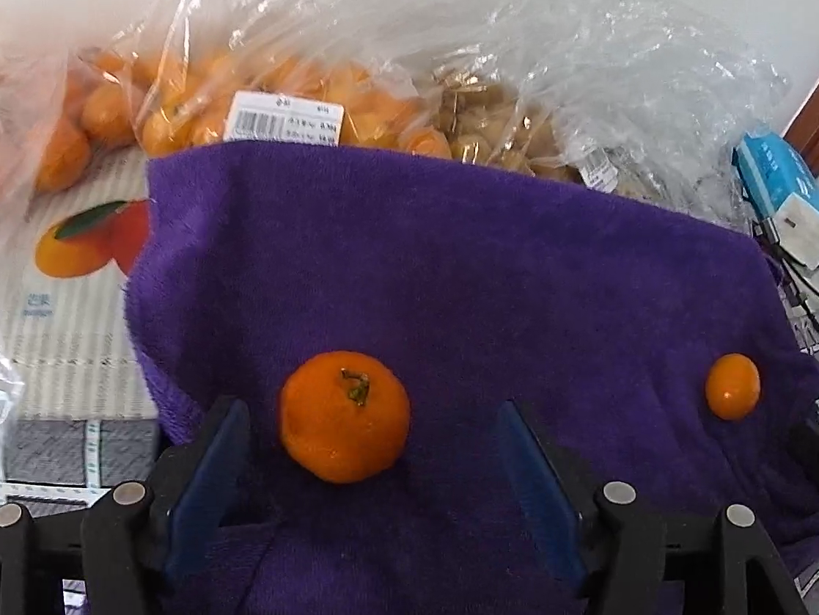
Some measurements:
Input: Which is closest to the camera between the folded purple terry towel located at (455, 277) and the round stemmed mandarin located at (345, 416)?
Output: The closer one is the round stemmed mandarin.
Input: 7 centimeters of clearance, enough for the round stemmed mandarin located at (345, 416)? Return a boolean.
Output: True
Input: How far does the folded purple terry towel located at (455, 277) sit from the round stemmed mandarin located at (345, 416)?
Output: Close to 9.4 centimeters.
